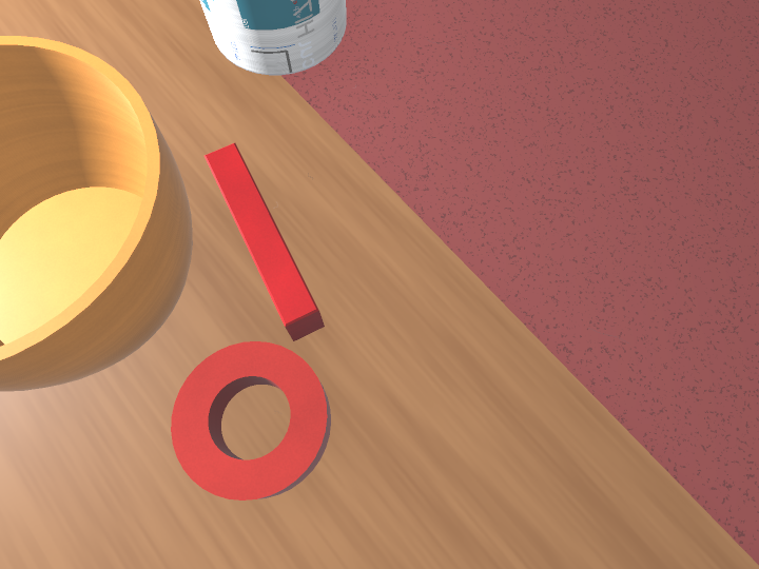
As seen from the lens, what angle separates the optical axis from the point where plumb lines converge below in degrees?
20

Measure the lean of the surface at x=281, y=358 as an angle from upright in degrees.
90

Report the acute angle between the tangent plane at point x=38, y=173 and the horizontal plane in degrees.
68

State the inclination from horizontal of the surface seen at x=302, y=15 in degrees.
90

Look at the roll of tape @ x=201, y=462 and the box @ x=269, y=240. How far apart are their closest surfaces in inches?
0.3

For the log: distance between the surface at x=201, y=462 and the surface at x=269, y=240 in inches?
3.6

